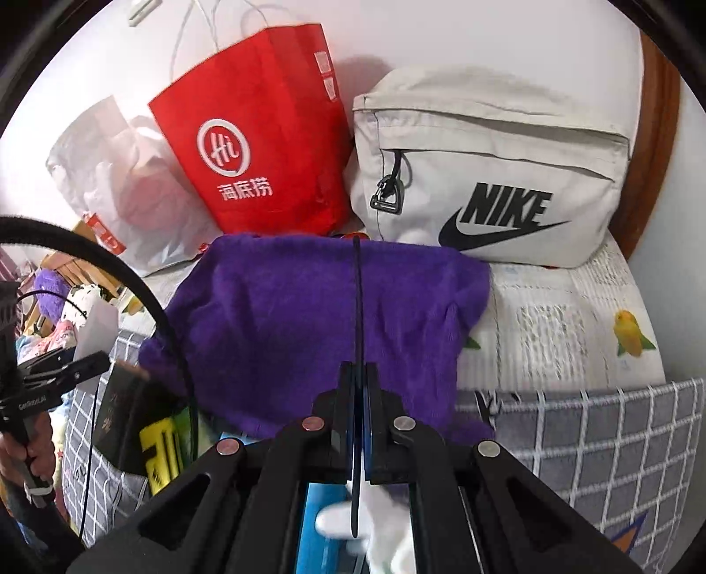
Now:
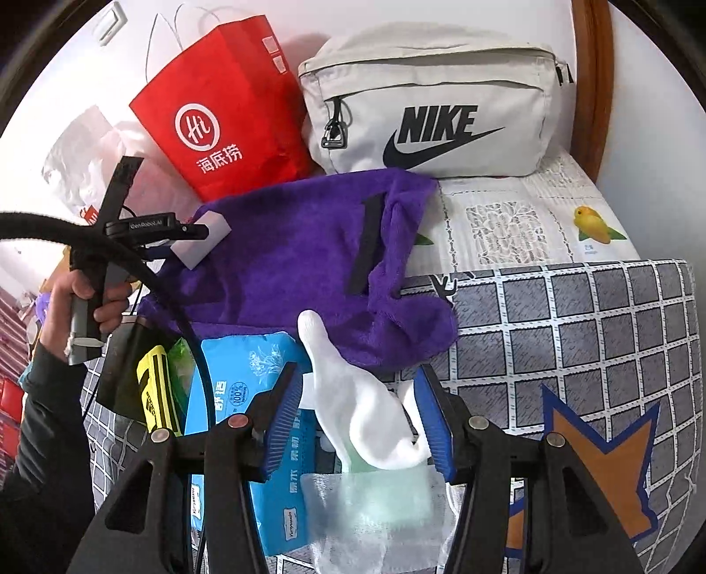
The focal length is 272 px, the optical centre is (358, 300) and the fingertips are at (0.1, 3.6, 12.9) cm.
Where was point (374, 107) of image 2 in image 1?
[442, 174]
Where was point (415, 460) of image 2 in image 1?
out of view
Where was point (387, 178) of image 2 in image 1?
[441, 263]
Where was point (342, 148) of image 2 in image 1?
[395, 213]
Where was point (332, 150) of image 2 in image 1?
[381, 212]
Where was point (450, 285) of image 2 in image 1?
[495, 407]
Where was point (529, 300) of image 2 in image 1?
[563, 428]
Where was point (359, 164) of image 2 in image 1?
[410, 235]
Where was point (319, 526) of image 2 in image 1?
out of view
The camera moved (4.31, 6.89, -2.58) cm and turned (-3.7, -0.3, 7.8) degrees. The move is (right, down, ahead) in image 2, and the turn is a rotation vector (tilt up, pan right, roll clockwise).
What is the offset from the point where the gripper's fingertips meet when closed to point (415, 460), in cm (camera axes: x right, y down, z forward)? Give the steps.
Match in image 1: out of view, so can't triangulate
Estimated depth ≈ 13.1 cm
Right of the camera ≈ 3.2 cm
Down from the camera ≈ 9.0 cm
From the fingertips = (right, down, depth) - fingertips = (3.2, 9.0, 13.1) - (0.1, 3.6, 12.9) = (3.1, 5.4, 0.2) cm
Would closing now pinch that exact spot? no
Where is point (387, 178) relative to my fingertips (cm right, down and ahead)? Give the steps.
Match in image 1: (441, 263)
Lens distortion: too large to triangulate
Estimated depth ≈ 28.0 cm
Right of the camera ≈ 3.2 cm
Down from the camera ≈ -13.6 cm
From the fingertips = (right, down, depth) - fingertips = (3.2, -13.6, 28.0) - (0.1, 3.6, 12.9) = (3.1, -17.2, 15.1) cm
Would closing now pinch that exact spot? no
